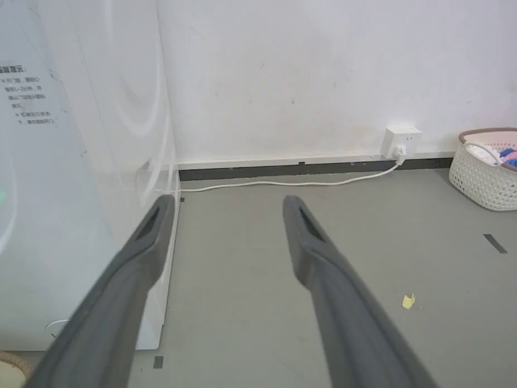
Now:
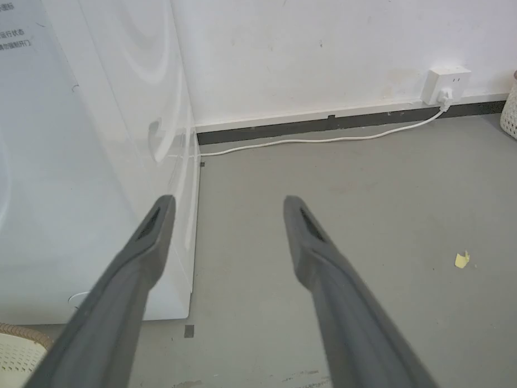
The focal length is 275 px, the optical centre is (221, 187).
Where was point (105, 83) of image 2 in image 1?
[105, 144]
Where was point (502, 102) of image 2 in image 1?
[450, 158]
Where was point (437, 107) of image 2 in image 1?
[394, 161]
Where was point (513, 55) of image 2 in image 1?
[458, 120]
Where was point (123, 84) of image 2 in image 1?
[118, 142]
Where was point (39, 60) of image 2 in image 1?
[58, 133]
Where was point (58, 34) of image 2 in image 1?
[76, 116]
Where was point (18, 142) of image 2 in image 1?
[29, 189]
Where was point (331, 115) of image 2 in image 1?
[301, 162]
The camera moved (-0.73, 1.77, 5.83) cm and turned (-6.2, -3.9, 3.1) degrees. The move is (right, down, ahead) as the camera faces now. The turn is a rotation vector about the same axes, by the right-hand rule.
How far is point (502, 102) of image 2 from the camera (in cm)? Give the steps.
Match in image 1: (450, 158)
Lens distortion: too large to triangulate
Depth by eye ≈ 76.3 cm
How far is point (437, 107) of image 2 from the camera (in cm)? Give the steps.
Match in image 1: (394, 161)
Lens distortion: too large to triangulate
Depth by eye ≈ 74.7 cm
